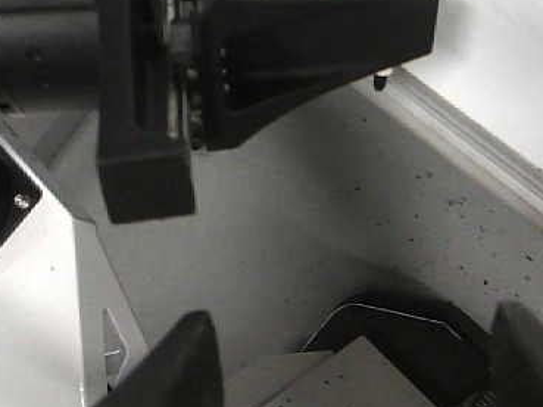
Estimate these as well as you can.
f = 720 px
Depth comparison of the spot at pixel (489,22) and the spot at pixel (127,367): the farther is the spot at pixel (127,367).
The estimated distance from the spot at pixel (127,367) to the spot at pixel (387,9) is 38.6 centimetres.
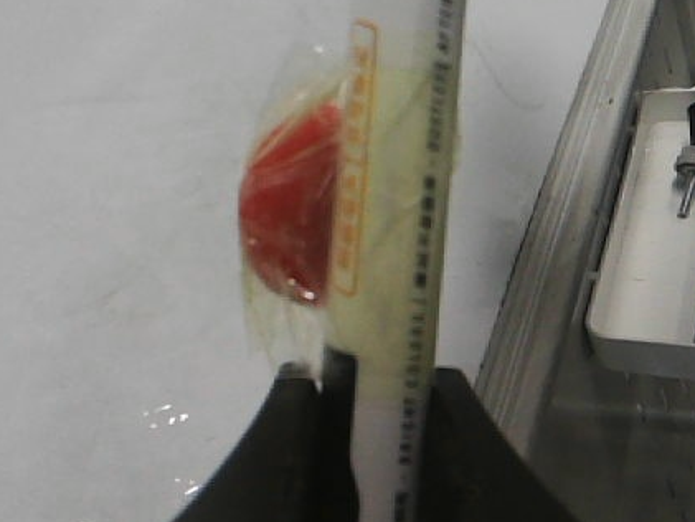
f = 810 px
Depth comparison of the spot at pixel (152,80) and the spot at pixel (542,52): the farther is the spot at pixel (542,52).
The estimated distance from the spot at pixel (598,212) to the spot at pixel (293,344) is 12.2 centimetres.
